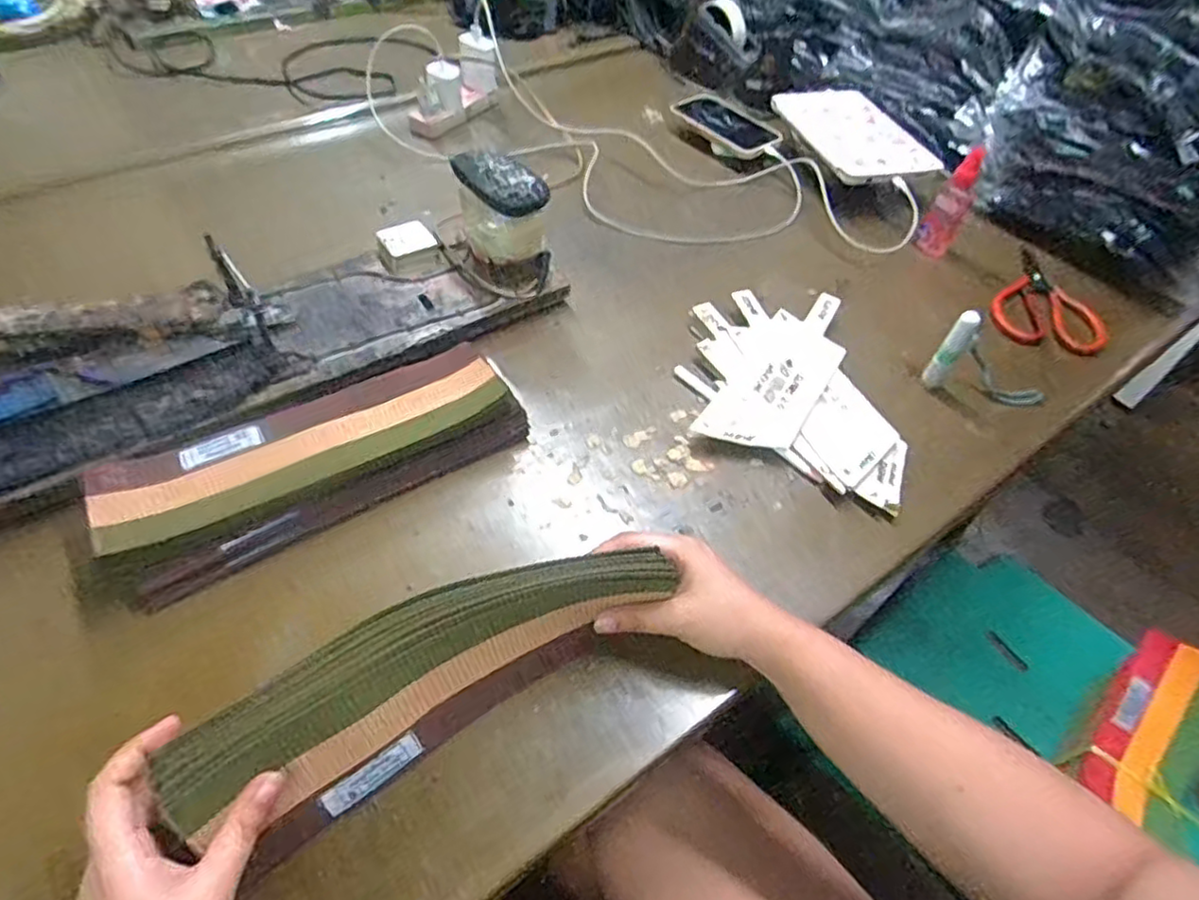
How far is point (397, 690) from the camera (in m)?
0.361
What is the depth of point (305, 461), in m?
0.482
